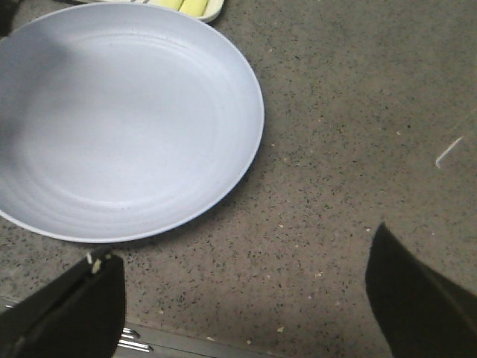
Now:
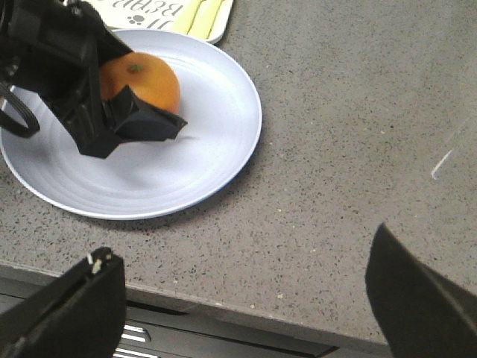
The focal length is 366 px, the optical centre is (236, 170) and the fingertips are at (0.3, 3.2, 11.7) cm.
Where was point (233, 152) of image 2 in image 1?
[230, 157]
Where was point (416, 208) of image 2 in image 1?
[433, 224]
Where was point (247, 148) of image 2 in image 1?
[246, 153]
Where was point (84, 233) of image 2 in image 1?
[56, 252]
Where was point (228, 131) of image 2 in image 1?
[224, 130]
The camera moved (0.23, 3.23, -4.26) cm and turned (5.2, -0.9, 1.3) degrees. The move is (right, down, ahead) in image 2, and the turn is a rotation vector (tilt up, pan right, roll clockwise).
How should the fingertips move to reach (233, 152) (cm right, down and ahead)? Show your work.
Match in image 1: (230, 157)
Lens distortion: small
With the camera's turn undone = (230, 157) rotated by (-5.2, 0.9, -1.3) degrees = (236, 190)
Shift in y = 190 - 152 = 38 px
Pixels from centre = 190 - 170 = 20 px
Depth = (focal length * move down - pixels from centre * move ahead) / shift = (366 * 3.23 - 20 * (-4.26)) / 38 = (1182.18 - (-85.2)) / 38 = 1267.38 / 38 = 33.4 cm
Right of the camera = (x - centre x) * depth / focal length = (233 - 236) * 33.4 / 366 = -0.3 cm
Down from the camera = (y - centre y) * depth / focal length = (152 - 170) * 33.4 / 366 = -1.6 cm
From the fingertips = (right, down, depth) - fingertips = (-0.3, -1.6, 33.4) - (0.3, 3.2, 11.7) = (-0.6, -4.8, 21.7) cm
Between the fingers? no
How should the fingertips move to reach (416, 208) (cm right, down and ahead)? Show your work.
Match in image 1: (433, 224)
Lens distortion: small
With the camera's turn undone = (433, 224) rotated by (-5.2, 0.9, -1.3) degrees = (446, 254)
Shift in y = 254 - 208 = 46 px
Pixels from centre = 254 - 170 = 84 px
Depth = (focal length * move down - pixels from centre * move ahead) / shift = (366 * 3.23 - 84 * (-4.26)) / 46 = (1182.18 - (-357.84)) / 46 = 1540.02 / 46 = 33.5 cm
Right of the camera ~ 16.3 cm
Down from the camera ~ 3.5 cm
From the fingertips = (right, down, depth) - fingertips = (16.3, 3.5, 33.5) - (0.3, 3.2, 11.7) = (16.0, 0.3, 21.8) cm
Between the fingers? no
